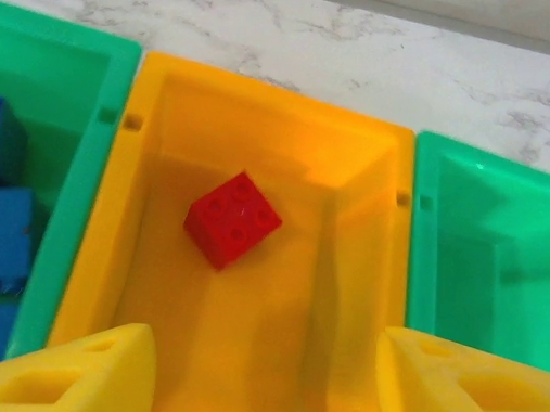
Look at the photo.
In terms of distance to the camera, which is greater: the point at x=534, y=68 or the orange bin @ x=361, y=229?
The point at x=534, y=68
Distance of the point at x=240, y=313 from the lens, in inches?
8.6 in
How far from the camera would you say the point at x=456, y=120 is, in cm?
30.5 cm
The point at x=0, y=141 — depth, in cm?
17.6 cm
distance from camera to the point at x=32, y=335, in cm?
12.6 cm
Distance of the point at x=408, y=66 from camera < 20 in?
Yes
